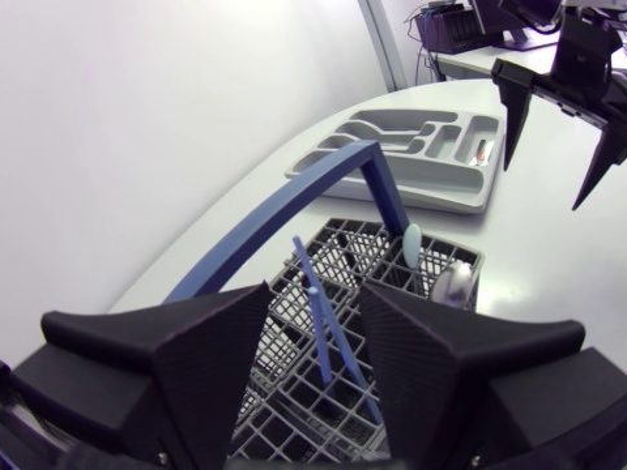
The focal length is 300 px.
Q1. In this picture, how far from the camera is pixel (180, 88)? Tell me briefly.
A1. From the lens, pixel (180, 88) is about 59 cm away.

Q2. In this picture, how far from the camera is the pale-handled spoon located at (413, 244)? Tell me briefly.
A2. From the lens, the pale-handled spoon located at (413, 244) is about 20 cm away.

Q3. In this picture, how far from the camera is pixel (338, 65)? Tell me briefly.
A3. From the lens, pixel (338, 65) is about 97 cm away.

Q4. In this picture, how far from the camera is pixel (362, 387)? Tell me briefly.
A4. From the lens, pixel (362, 387) is about 15 cm away.

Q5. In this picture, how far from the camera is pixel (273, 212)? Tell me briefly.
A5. From the lens, pixel (273, 212) is about 13 cm away.

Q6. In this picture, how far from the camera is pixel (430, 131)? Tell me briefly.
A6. From the lens, pixel (430, 131) is about 51 cm away.

